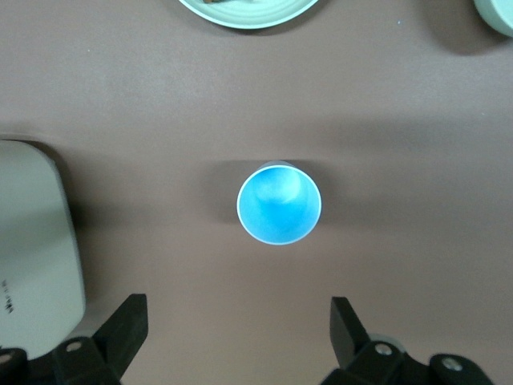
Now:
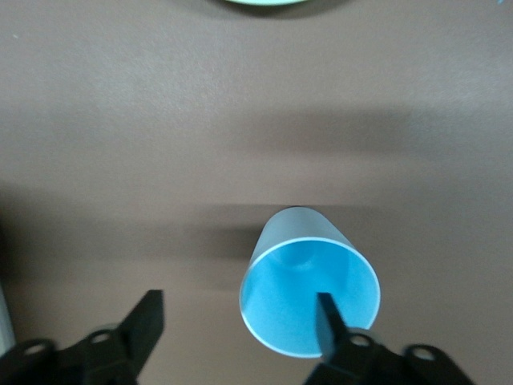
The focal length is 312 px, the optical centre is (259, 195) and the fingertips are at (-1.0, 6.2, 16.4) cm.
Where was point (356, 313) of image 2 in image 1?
[308, 221]
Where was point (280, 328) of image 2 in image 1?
[265, 232]
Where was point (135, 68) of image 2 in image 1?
[166, 69]
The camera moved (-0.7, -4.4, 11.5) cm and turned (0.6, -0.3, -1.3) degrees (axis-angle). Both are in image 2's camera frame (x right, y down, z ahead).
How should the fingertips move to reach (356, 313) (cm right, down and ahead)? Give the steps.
In image 1: (308, 221)
Lens distortion: small
With the camera's turn undone = (308, 221) rotated by (-0.6, 0.3, 1.3) degrees = (309, 225)
Shift in y = 225 - 313 = -88 px
Pixels from centre = 225 - 195 = 30 px
Depth = (focal length · move down - pixels from centre · move ahead) / shift = (312 · (-4.4) - 30 · 11.5) / (-88) = (-1372.8 - 345) / (-88) = -1717.8 / (-88) = 19.5 cm
Right of the camera = (x - centre x) · depth / focal length = (356 - 259) · 19.5 / 312 = 6.1 cm
Down from the camera = (y - centre y) · depth / focal length = (313 - 195) · 19.5 / 312 = 7.4 cm
Offset = (right, down, depth) - fingertips = (6.1, 7.4, 19.5) - (-1.0, 6.2, 16.4) = (7.1, 1.2, 3.1) cm
Between the fingers? no
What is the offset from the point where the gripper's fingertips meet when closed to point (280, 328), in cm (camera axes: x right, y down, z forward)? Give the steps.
In image 1: (265, 232)
Lens distortion: small
With the camera's turn undone = (265, 232) rotated by (-0.6, 0.3, 1.3) degrees = (266, 235)
Shift in y = 235 - 328 = -93 px
Pixels from centre = 235 - 195 = 40 px
Depth = (focal length · move down - pixels from centre · move ahead) / shift = (312 · (-4.4) - 40 · 11.5) / (-93) = (-1372.8 - 460) / (-93) = -1832.8 / (-93) = 19.7 cm
Right of the camera = (x - centre x) · depth / focal length = (280 - 259) · 19.7 / 312 = 1.3 cm
Down from the camera = (y - centre y) · depth / focal length = (328 - 195) · 19.7 / 312 = 8.4 cm
Offset = (right, down, depth) - fingertips = (1.3, 8.4, 19.7) - (-1.0, 6.2, 16.4) = (2.3, 2.2, 3.3) cm
Between the fingers? no
